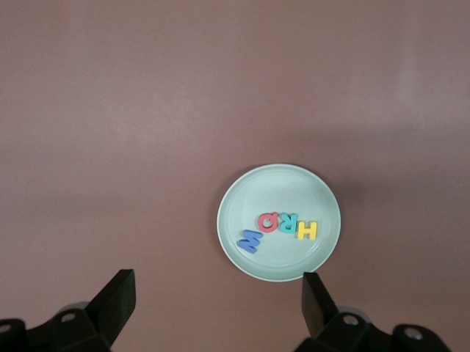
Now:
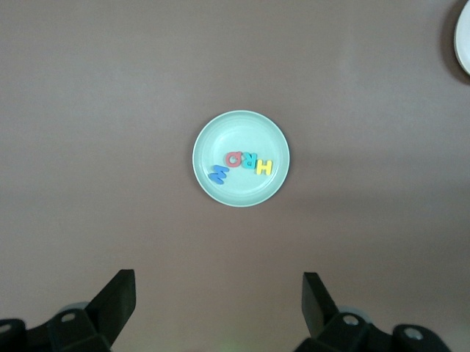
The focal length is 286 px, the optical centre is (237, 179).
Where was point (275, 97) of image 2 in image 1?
[318, 143]
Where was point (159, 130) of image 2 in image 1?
[174, 190]
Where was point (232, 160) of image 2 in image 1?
[266, 224]
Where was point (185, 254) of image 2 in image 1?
[212, 336]
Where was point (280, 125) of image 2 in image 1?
[325, 177]
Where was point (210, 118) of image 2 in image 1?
[237, 172]
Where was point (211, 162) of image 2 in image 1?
[240, 226]
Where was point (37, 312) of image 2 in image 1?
out of view
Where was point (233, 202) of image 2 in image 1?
[269, 275]
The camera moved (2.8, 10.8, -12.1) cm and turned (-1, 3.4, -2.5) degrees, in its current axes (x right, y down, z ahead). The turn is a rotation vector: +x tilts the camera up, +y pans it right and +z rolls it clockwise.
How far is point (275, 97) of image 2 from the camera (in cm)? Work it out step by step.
Same point in image 1: (318, 143)
Lens distortion: small
With the camera's turn undone = (318, 143) rotated by (1, -3.4, 2.5) degrees = (302, 142)
Parallax in y = 142 - 97 = 45 px
Pixels from centre = 142 - 179 = -37 px
Depth = (focal length * move down - pixels from centre * move ahead) / parallax = (286 * 10.8 - (-37) * (-12.1)) / 45 = (3088.8 - 447.7) / 45 = 2641.1 / 45 = 58.7 cm
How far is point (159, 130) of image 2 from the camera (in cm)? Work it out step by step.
Same point in image 1: (174, 190)
Lens distortion: small
With the camera's turn undone = (174, 190) rotated by (1, -3.4, 2.5) degrees = (156, 182)
Parallax in y = 182 - 130 = 52 px
Pixels from centre = 182 - 179 = 3 px
Depth = (focal length * move down - pixels from centre * move ahead) / parallax = (286 * 10.8 - 3 * (-12.1)) / 52 = (3088.8 - (-36.3)) / 52 = 3125.1 / 52 = 60.1 cm
